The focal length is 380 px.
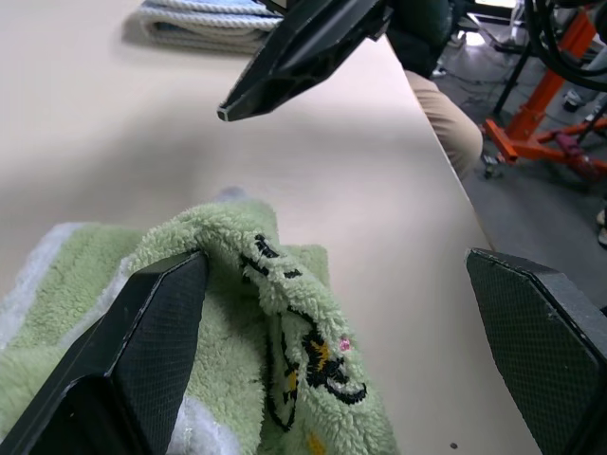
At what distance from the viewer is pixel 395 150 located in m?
0.279

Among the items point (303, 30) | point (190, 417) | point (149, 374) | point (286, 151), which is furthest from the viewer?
point (286, 151)

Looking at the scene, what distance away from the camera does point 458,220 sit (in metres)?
0.230

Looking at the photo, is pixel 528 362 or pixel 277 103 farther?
pixel 277 103

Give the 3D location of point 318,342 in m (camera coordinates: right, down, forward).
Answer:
(0.003, 0.026, 0.086)

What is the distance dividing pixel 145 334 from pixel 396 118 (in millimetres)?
297

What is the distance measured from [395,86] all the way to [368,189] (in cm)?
17.6

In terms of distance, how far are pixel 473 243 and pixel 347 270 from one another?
0.083 m

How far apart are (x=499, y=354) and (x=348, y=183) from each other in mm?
167

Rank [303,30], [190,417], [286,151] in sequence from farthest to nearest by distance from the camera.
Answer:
[286,151] > [303,30] > [190,417]

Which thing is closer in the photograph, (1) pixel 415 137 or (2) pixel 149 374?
(2) pixel 149 374

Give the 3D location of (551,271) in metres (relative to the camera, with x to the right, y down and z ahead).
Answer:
(0.050, 0.009, 0.075)

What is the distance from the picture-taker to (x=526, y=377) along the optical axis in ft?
0.241

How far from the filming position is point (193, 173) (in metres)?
0.223

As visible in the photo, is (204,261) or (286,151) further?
(286,151)

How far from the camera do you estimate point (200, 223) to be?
0.309 feet

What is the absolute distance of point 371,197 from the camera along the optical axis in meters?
0.234

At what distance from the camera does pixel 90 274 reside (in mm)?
127

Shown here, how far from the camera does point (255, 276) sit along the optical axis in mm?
91

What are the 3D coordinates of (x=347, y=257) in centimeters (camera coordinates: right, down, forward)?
(2.3, 1.4, 19.4)

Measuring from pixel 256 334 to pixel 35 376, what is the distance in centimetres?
5.7

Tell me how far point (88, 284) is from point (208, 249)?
57mm

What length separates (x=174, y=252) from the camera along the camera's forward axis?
94 mm
